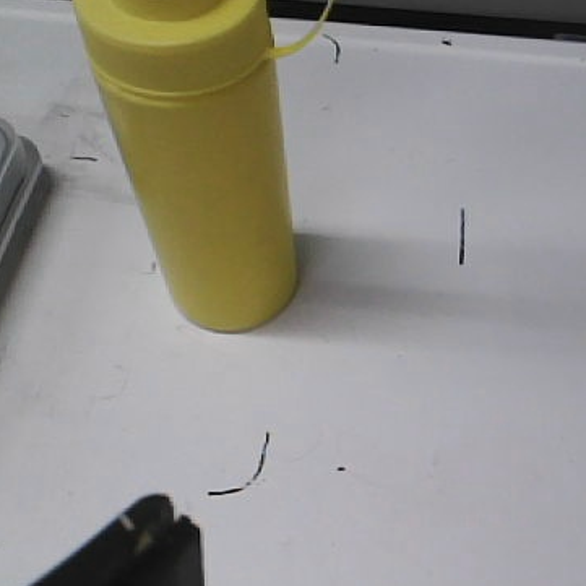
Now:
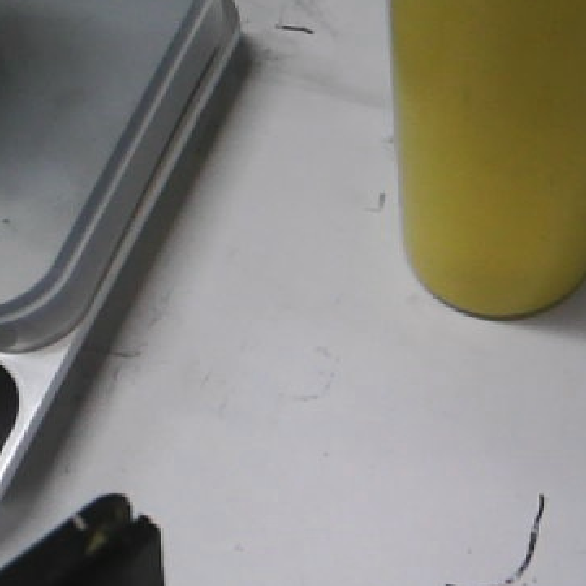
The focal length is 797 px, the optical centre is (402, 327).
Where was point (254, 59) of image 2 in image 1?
[54, 181]
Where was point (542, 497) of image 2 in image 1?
[268, 433]
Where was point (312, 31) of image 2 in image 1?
[96, 159]
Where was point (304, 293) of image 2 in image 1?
[103, 331]
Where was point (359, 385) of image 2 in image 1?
[145, 384]
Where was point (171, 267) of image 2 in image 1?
[5, 326]
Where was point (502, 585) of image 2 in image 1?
[243, 486]
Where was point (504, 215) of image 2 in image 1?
[213, 262]
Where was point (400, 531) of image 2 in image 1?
[177, 467]
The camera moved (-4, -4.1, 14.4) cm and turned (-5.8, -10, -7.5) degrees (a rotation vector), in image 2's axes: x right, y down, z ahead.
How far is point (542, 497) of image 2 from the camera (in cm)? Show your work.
Same point in image 1: (268, 433)
Lens distortion: small
Without the rotation = (268, 433) rotated by (5.8, 10, 7.5) degrees = (401, 342)
Shift in y = 342 - 497 = -155 px
Pixels from centre = 342 - 327 = 15 px
Depth = (focal length * move down - pixels from centre * move ahead) / shift = (797 * (-4.1) - 15 * 14.4) / (-155) = (-3267.7 - 216) / (-155) = -3483.7 / (-155) = 22.5 cm
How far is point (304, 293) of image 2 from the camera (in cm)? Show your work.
Same point in image 1: (103, 331)
Lens distortion: small
Without the rotation = (103, 331) rotated by (5.8, 10, 7.5) degrees = (259, 223)
Shift in y = 223 - 293 = -70 px
Pixels from centre = 223 - 327 = -104 px
Depth = (focal length * move down - pixels from centre * move ahead) / shift = (797 * (-4.1) - (-104) * 14.4) / (-70) = (-3267.7 - (-1497.6)) / (-70) = -1770.1 / (-70) = 25.3 cm
